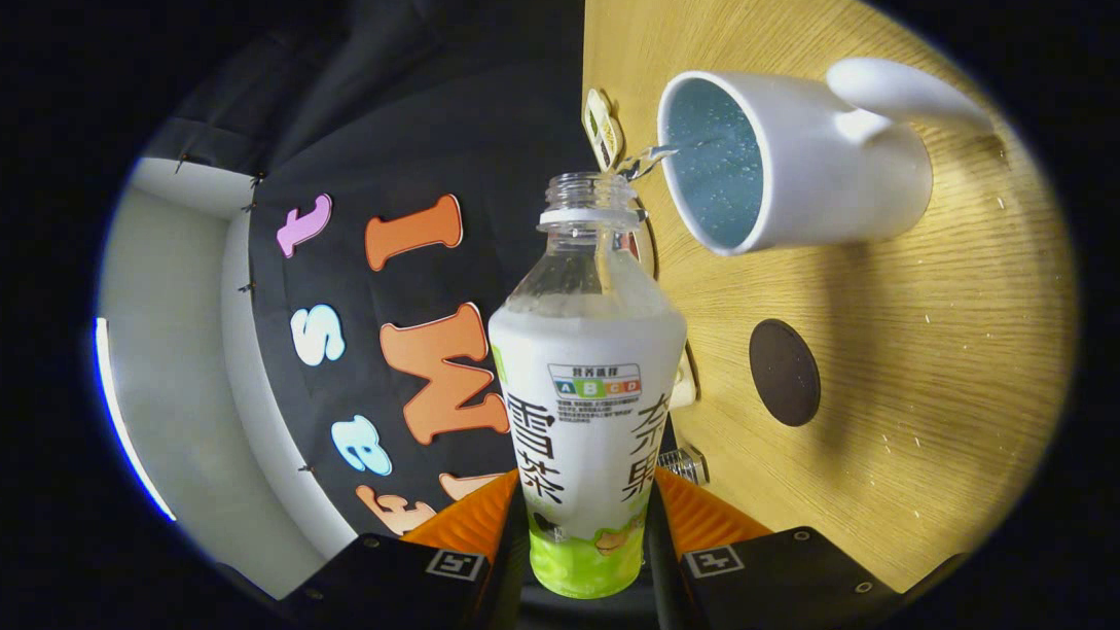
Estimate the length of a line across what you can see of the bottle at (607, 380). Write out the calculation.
Actual span ≈ 4.7 cm
Edge pixels: (506, 400), (676, 368)
Span in pixels = sqrt((676 - 506)^2 + (400 - 368)^2) = 173 px
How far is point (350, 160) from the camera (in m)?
0.724
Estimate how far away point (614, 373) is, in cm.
7.9
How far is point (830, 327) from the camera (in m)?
0.180
